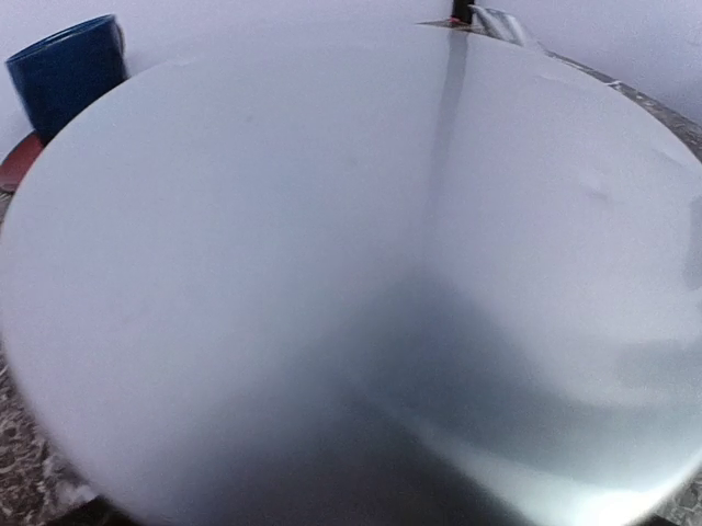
Could you estimate how far pixel [114, 25] is from the camera? A rough figure will do. Don't use digits.
nineteen centimetres
the depth at pixel [591, 26]? A rough figure will do. Don't use digits.
forty-one centimetres
which one closer to camera, pixel [56, 472] or pixel [457, 23]?
pixel [56, 472]
Is it pixel [112, 68] or pixel [614, 53] that's farther from the camera?
pixel [614, 53]
Could you estimate how far pixel [646, 84] is from the camera? A rough figure will do. Don't use digits.
thirty-nine centimetres
